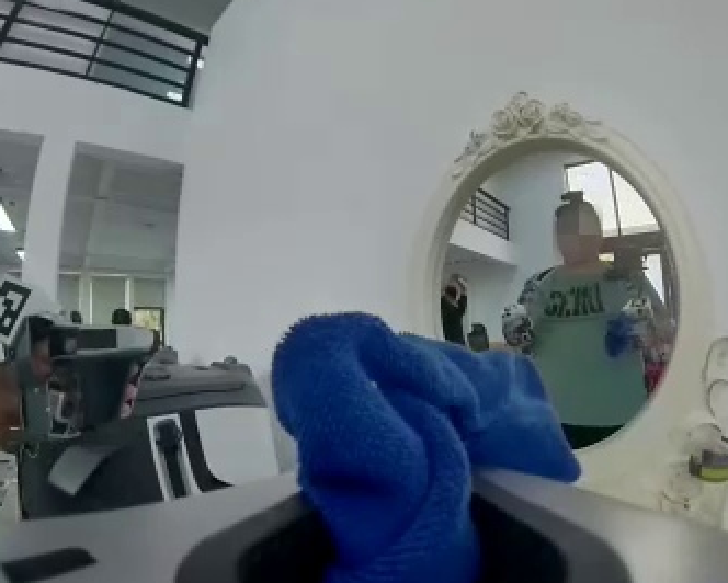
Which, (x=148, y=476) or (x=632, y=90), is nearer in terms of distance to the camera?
(x=632, y=90)

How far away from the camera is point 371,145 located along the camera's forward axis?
2.825 feet

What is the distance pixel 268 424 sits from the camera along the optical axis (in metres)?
0.907

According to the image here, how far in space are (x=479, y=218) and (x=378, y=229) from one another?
265 millimetres

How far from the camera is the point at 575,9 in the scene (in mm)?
482

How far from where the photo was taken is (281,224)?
1.163 metres

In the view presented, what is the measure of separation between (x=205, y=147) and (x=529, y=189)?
2.045 meters

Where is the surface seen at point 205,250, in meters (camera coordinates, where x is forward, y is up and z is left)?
(1.752, 0.222, 0.871)

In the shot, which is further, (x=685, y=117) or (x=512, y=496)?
(x=685, y=117)

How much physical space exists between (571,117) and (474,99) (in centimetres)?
24.5

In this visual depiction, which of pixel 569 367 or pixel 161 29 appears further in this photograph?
pixel 161 29

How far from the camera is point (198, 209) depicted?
190.7cm

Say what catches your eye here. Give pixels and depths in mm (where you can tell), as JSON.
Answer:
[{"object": "mirror", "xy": [577, 296]}, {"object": "bunched blue cloth", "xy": [402, 465], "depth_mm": 67}]

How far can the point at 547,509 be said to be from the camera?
0.204ft

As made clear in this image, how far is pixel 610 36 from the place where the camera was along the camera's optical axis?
17.24 inches

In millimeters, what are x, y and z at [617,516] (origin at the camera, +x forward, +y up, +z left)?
(53, -51, -56)

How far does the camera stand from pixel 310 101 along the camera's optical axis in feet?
3.622

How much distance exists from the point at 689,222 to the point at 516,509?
539mm
